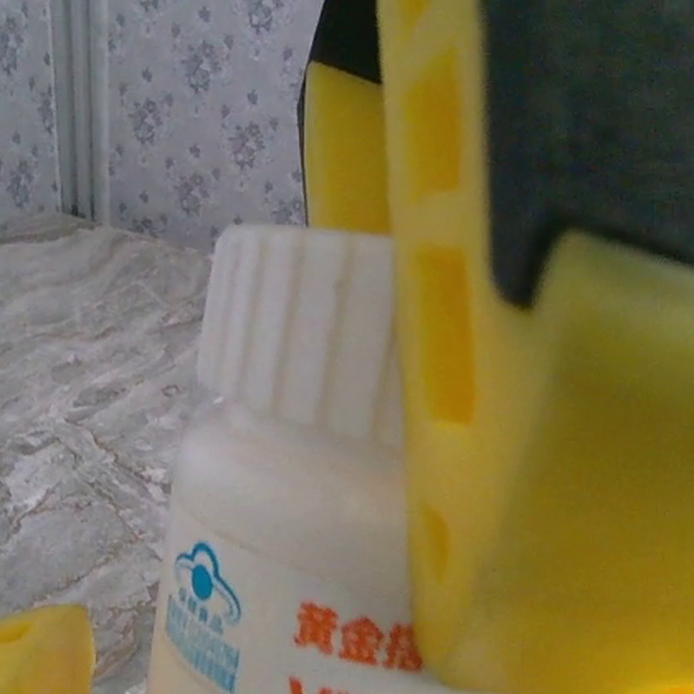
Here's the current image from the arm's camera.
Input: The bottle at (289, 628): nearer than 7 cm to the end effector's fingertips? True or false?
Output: True.
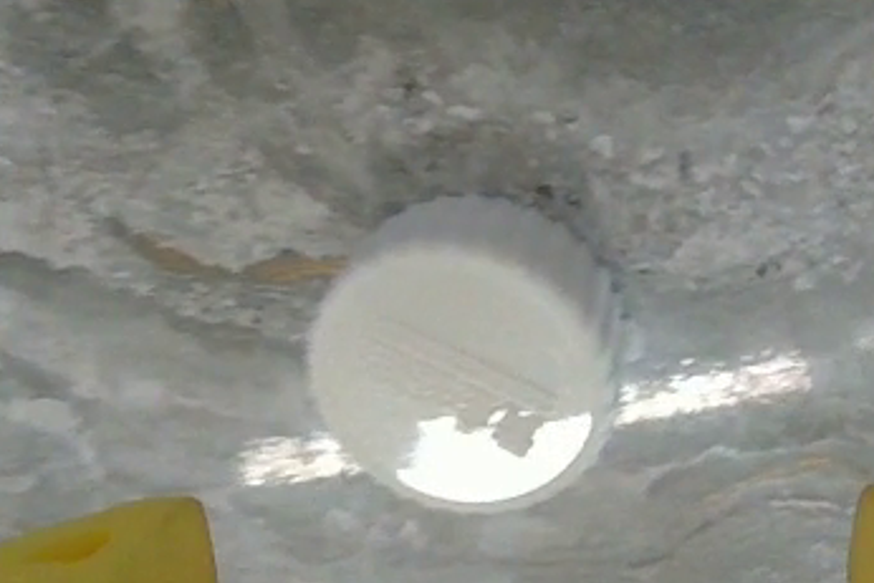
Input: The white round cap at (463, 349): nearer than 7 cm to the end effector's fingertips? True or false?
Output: True.
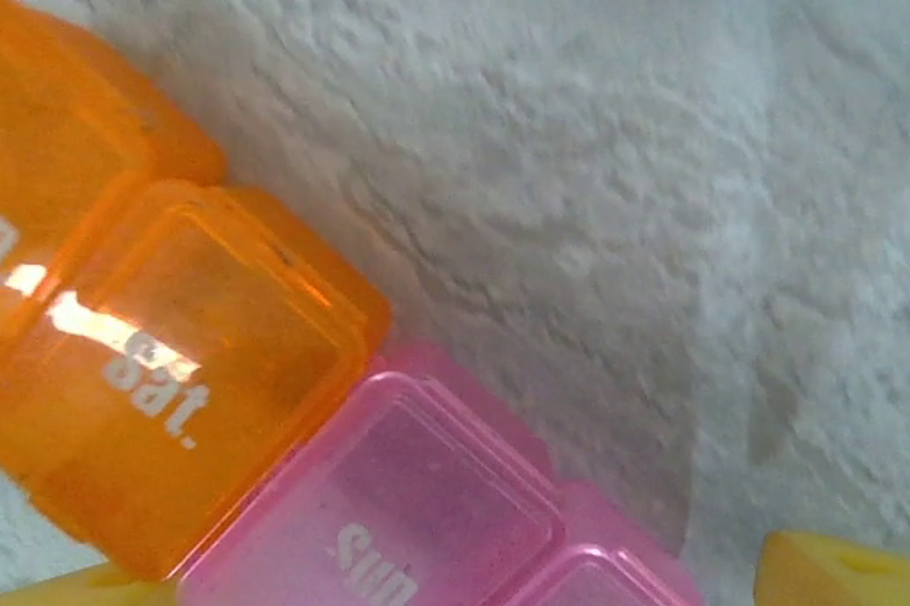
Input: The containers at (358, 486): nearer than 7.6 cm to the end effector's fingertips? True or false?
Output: True.
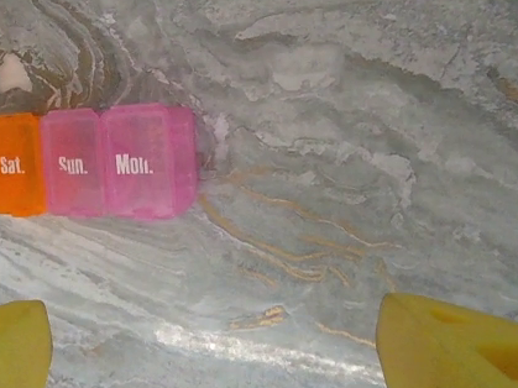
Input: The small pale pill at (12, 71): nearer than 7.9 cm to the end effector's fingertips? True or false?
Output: False.
